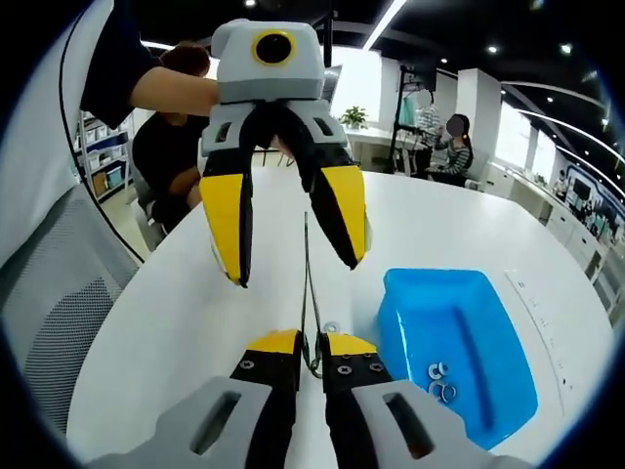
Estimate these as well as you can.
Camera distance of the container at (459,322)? 16.8cm
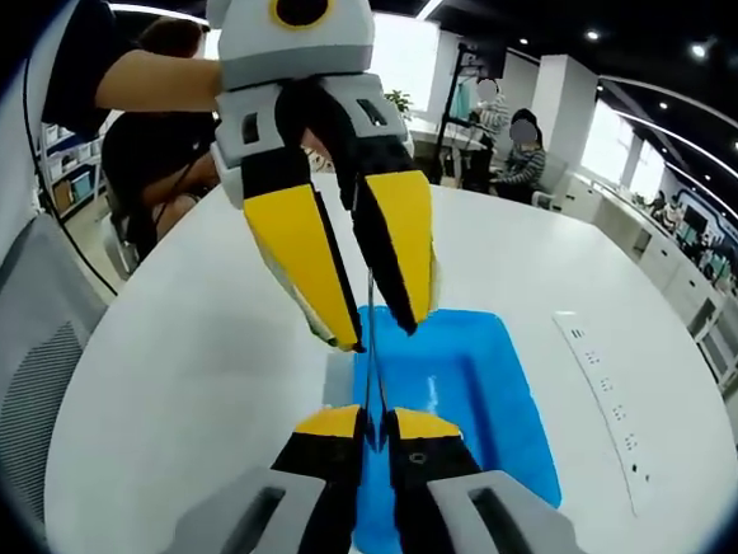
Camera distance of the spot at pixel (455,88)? 134.0cm
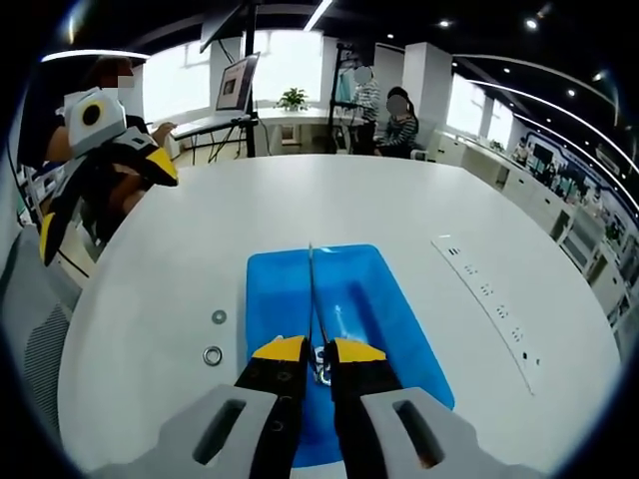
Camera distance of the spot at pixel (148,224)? 29.4cm
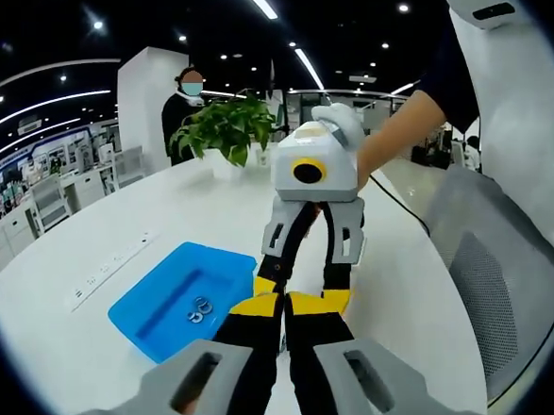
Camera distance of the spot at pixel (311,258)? 31.0cm
